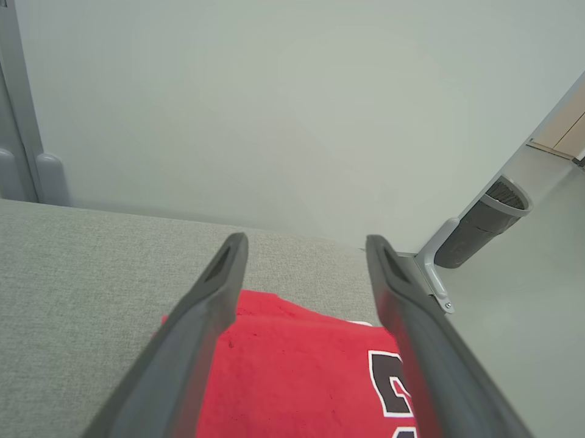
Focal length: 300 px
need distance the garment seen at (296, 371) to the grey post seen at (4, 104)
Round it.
0.59 meters
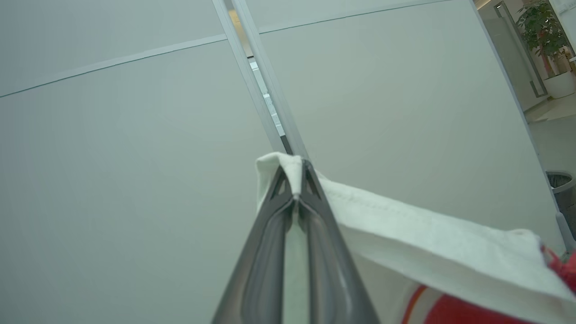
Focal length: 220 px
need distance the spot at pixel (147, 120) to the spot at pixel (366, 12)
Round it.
0.75 meters
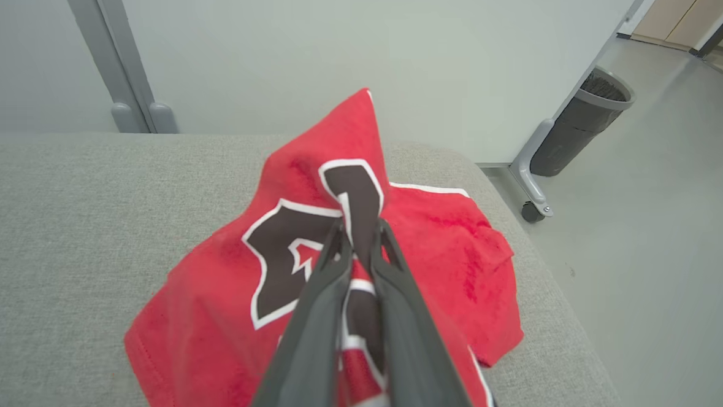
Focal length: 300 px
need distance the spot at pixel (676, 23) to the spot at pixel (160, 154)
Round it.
4.09 meters
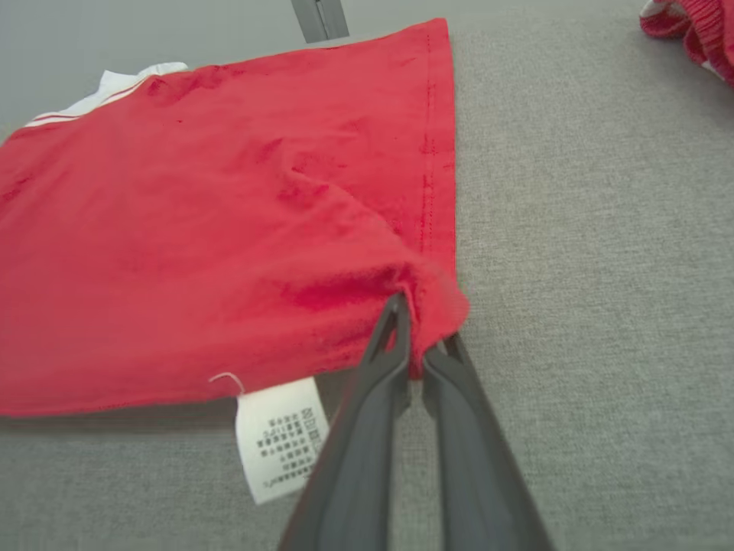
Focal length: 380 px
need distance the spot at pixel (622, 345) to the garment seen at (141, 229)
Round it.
0.26 meters
